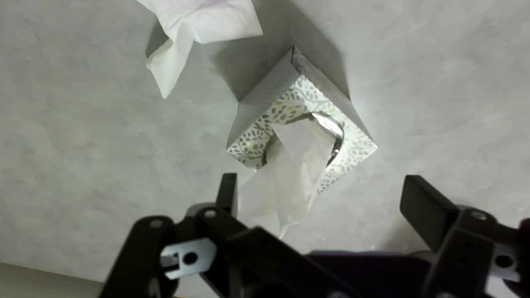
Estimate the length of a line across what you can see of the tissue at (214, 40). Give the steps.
True size ≈ 12.5 cm
Edge pixels: (158, 48), (262, 34)
Size in the image = sqrt((262 - 158)^2 + (48 - 34)^2) = 105 px
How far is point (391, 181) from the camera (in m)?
0.480
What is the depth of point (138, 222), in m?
0.108
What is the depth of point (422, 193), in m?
0.140
